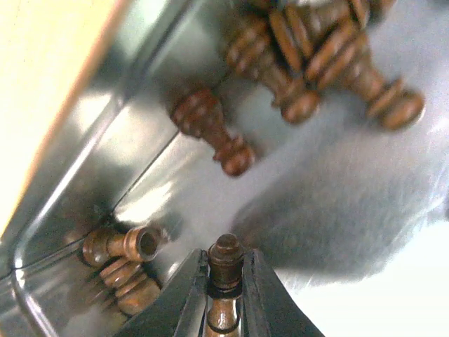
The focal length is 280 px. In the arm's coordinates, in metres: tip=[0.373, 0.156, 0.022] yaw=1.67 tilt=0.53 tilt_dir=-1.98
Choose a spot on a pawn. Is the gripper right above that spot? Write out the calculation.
Pawn: at (197, 116)
Where the gripper would land: (228, 260)
Error right in the picture ≈ -0.006 m
Error up in the picture ≈ 0.050 m
Picture right, in the arm's axes = (cos(yaw), sin(yaw)) = (cos(1.67), sin(1.67)) = (-0.099, 0.995)
Picture up, in the arm's axes = (-sin(yaw), cos(yaw)) = (-0.995, -0.099)
Move = error right · picture right + error up · picture up = -0.006 · (-0.099, 0.995) + 0.050 · (-0.995, -0.099) = (-0.049, -0.011) m
Goal = tip + move = (0.373, 0.156) + (-0.049, -0.011) = (0.324, 0.145) m
Length of the move = √((-0.049)² + (-0.011)²) = 0.050 m
Lined up (within 0.02 m)? 0.050 ≥ 0.02, so no
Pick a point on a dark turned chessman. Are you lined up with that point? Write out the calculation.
Dark turned chessman: at (250, 54)
Where the gripper would land: (228, 260)
Error right in the picture ≈ 0.011 m
Error up in the picture ≈ 0.066 m
Picture right, in the arm's axes = (cos(yaw), sin(yaw)) = (cos(1.67), sin(1.67)) = (-0.099, 0.995)
Picture up, in the arm's axes = (-sin(yaw), cos(yaw)) = (-0.995, -0.099)
Move = error right · picture right + error up · picture up = 0.011 · (-0.099, 0.995) + 0.066 · (-0.995, -0.099) = (-0.067, 0.004) m
Goal = tip + move = (0.373, 0.156) + (-0.067, 0.004) = (0.306, 0.160) m
Length of the move = √((-0.067)² + 0.004²) = 0.067 m
Lined up (within 0.02 m)? 0.067 ≥ 0.02, so no
